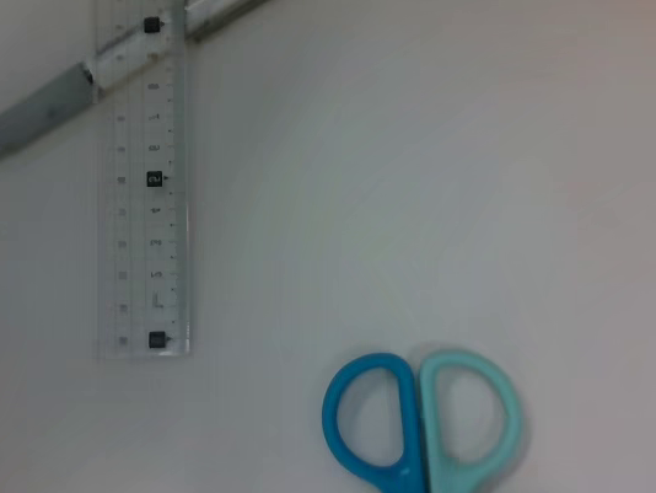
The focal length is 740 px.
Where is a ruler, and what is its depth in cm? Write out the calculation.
Pixel: (144, 185)
Edges: (100, 152), (186, 152)
Size in the image = 186 - 100 = 86 px
Physical size ≈ 2.9 cm
Depth = focal length × physical size / size in the image = 740 × 2.9 / 86 = 25.0 cm
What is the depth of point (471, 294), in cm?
21.6
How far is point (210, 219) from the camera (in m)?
0.234
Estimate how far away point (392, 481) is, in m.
0.202
